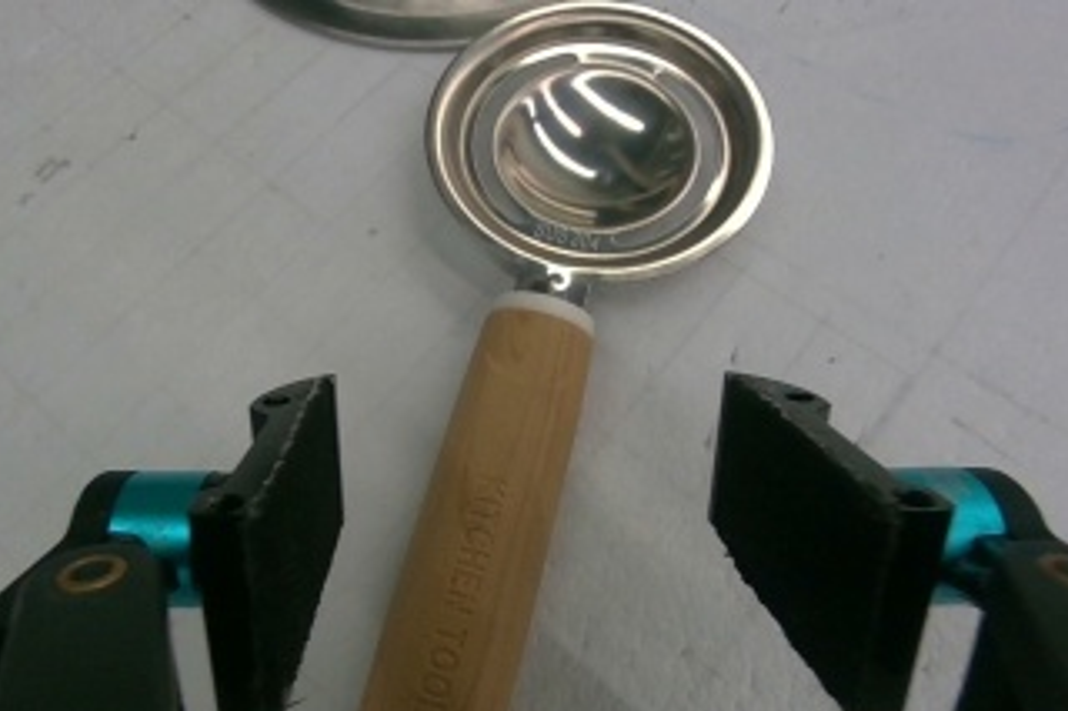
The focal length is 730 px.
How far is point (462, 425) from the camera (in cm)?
12.6
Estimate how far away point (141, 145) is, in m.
0.177
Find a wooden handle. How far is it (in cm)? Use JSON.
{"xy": [482, 552], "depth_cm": 11.7}
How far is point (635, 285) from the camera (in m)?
0.154
